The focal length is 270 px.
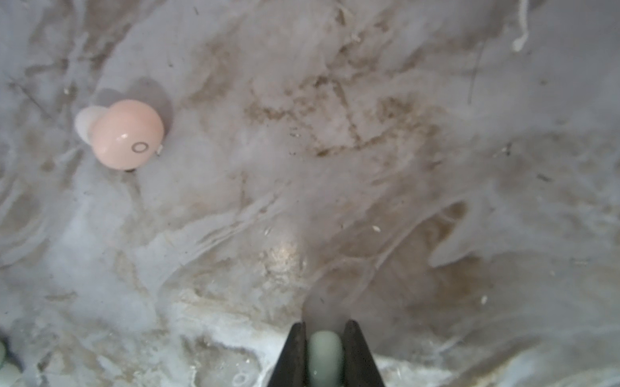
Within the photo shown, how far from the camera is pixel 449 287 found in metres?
0.084

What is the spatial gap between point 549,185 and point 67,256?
0.570 ft

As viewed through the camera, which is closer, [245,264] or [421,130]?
[421,130]

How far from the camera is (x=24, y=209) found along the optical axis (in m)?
0.114

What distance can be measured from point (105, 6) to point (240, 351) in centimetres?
12.1

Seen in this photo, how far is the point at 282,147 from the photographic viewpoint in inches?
3.28

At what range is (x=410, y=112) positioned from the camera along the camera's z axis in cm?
7.2

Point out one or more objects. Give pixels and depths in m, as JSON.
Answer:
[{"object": "pink earbud", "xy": [127, 133], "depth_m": 0.079}]

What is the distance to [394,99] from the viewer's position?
0.072 metres

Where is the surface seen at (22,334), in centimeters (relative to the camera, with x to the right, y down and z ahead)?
(-13.7, 6.3, 13.8)

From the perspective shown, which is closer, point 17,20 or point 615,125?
point 615,125

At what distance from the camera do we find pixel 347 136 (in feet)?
0.256

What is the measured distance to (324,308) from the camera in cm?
9.7

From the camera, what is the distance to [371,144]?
7.7 centimetres

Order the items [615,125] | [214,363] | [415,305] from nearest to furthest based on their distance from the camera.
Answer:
[615,125]
[415,305]
[214,363]

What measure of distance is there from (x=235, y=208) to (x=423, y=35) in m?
0.074

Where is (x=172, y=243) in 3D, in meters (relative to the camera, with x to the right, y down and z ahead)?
(-0.051, 0.017, 0.103)

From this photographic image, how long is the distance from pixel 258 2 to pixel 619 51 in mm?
91
